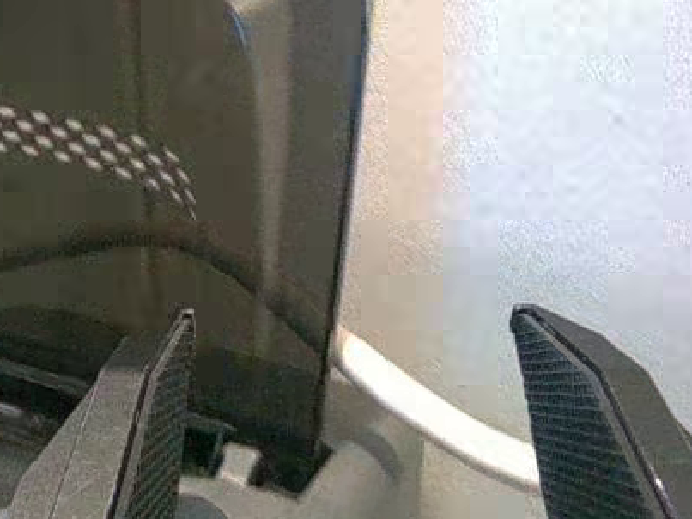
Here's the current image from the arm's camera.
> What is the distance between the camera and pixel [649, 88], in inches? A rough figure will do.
16
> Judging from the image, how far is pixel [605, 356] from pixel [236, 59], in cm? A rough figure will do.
24
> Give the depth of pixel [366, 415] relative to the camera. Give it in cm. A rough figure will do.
32
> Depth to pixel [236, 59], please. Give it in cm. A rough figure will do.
30
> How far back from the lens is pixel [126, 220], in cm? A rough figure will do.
34
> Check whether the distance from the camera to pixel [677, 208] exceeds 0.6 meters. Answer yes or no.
No
